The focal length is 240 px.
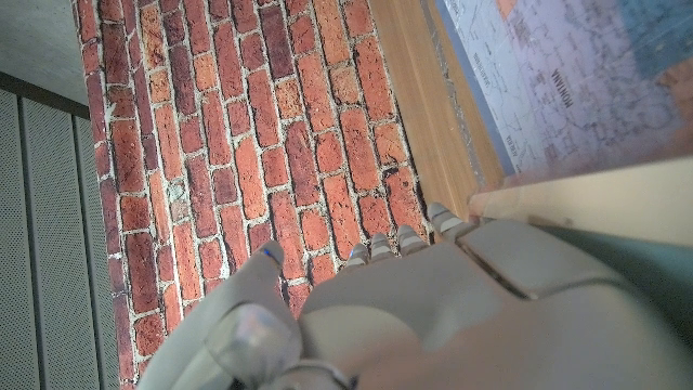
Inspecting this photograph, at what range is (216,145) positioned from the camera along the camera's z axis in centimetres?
60.6

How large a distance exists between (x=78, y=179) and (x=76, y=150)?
0.501ft

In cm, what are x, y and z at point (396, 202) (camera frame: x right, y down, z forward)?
(12.2, 0.1, 52.8)

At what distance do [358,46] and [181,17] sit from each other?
0.49m

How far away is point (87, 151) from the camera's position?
1254 millimetres

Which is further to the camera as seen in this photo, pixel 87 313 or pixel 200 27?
pixel 87 313

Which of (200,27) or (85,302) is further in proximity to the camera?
(85,302)

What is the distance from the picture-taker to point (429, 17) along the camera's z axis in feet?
0.90

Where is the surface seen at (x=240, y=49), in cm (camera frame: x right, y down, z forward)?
(-25.5, -35.5, 61.3)

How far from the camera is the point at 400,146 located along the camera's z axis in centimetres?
53.5

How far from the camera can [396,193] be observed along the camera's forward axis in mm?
529

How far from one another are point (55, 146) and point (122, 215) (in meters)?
1.02

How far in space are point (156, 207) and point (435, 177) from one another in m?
0.69

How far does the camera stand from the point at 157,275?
621mm

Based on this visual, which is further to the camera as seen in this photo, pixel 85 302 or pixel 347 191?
pixel 85 302

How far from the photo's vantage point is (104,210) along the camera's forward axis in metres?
0.63

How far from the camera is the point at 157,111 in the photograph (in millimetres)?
644

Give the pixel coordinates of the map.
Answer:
(585,76)
